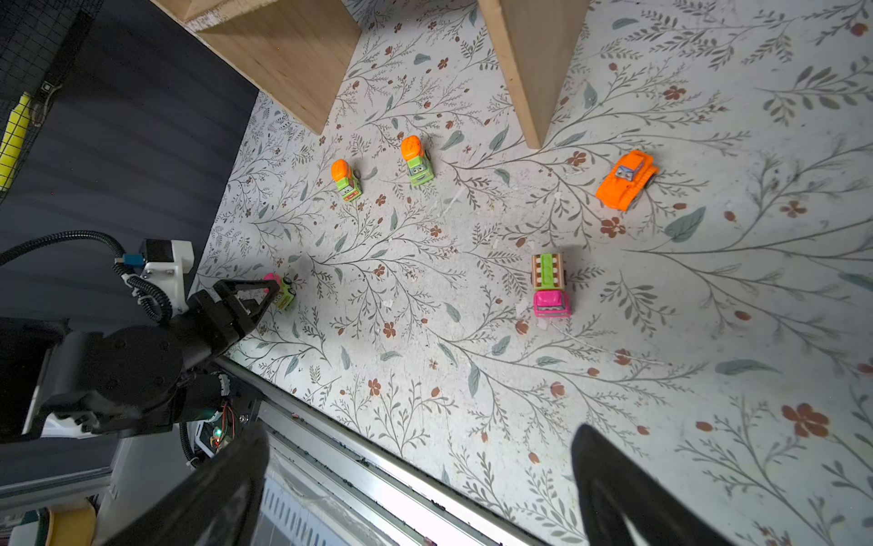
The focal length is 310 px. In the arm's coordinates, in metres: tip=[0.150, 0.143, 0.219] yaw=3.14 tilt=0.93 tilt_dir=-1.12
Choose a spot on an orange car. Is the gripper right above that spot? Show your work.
Orange car: pixel (634, 169)
Spot straight below the gripper: (540, 401)
Gap right in the image ≈ 0.100 m
Gap up in the image ≈ 0.165 m
Image right, in the arm's axes = (cos(yaw), sin(yaw)) = (cos(3.14), sin(3.14)) = (-1.000, 0.002)
Image up, in the arm's axes = (-sin(yaw), cos(yaw)) = (-0.002, -1.000)
Move = gap right * image right + gap up * image up = 0.100 * (-1.000, 0.002) + 0.165 * (-0.002, -1.000) = (-0.100, -0.165) m
Goal = tip + move = (0.150, 0.143) + (-0.100, -0.165) = (0.050, -0.022) m
Length of the move = sqrt((-0.100)^2 + (-0.165)^2) = 0.193 m
Lined up (within 0.02 m)? 0.193 >= 0.02, so no
